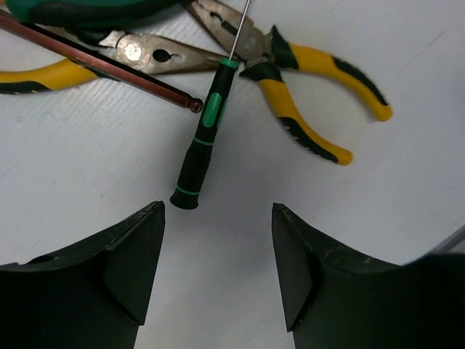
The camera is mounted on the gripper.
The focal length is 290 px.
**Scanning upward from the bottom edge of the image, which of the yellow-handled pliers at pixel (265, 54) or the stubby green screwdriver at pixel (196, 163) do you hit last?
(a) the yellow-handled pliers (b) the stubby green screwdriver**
(a)

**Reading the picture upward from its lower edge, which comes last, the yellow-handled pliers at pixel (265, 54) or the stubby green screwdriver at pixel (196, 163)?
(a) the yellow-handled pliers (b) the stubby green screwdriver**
(a)

